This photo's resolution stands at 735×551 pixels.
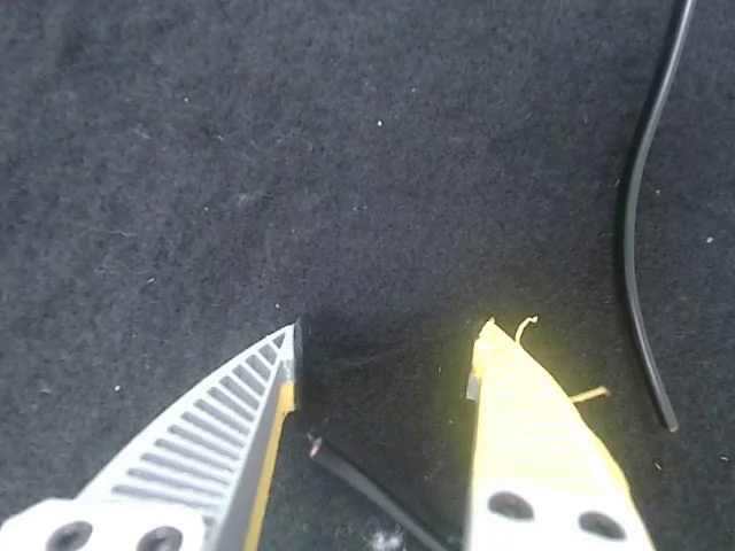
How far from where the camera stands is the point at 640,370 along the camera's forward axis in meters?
0.136

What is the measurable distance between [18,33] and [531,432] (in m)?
0.135

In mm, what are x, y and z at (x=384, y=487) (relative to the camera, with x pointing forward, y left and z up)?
(131, -8, -55)

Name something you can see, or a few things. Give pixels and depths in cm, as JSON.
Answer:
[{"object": "black counter", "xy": [231, 173], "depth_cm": 12.3}]

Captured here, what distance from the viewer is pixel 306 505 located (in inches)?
5.12

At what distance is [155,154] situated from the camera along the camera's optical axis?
12.1cm

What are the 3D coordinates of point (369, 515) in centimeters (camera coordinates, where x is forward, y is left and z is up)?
(13.1, -0.4, -6.2)

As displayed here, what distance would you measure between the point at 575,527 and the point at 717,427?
98 mm

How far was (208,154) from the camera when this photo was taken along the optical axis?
122 mm

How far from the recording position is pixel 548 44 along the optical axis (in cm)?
12.9

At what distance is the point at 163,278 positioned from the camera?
12.3 cm

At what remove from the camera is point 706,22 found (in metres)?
0.134

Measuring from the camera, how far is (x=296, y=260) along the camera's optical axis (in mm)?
126

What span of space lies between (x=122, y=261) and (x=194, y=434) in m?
0.051

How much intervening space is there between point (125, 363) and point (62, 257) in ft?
0.093
